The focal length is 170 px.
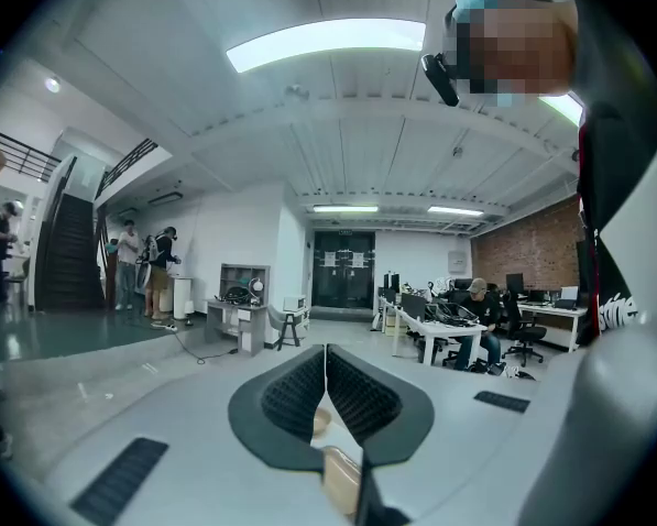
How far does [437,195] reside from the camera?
3269 millimetres

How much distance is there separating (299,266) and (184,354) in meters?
2.952

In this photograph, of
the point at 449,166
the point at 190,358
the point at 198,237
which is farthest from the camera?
the point at 198,237

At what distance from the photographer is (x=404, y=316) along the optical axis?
2090 mm

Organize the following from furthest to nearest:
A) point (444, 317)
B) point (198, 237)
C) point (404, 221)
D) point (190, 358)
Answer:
point (404, 221) > point (198, 237) > point (190, 358) > point (444, 317)

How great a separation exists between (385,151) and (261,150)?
1.900 metres

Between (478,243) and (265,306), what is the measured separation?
6569 mm

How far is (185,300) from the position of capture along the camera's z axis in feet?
8.075

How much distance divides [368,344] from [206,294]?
3419mm

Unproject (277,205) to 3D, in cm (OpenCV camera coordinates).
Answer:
(-91.2, -105.1, 286.2)

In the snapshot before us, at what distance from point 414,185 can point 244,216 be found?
341.0cm

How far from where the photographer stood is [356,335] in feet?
12.278

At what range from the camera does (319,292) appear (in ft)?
18.011

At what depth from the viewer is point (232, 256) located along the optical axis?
283.1 centimetres

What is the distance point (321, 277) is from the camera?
5.510 metres

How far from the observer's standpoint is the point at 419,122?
1579 mm

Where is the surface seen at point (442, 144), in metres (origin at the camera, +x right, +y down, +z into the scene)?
(1.656, -1.714, 1.849)

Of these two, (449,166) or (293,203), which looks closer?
(449,166)

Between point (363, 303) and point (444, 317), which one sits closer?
point (444, 317)

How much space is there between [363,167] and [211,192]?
3289mm

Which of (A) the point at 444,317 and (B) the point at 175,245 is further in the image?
(B) the point at 175,245

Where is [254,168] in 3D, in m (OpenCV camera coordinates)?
(-1.330, -1.719, 2.656)

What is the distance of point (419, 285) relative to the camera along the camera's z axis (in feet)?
16.265
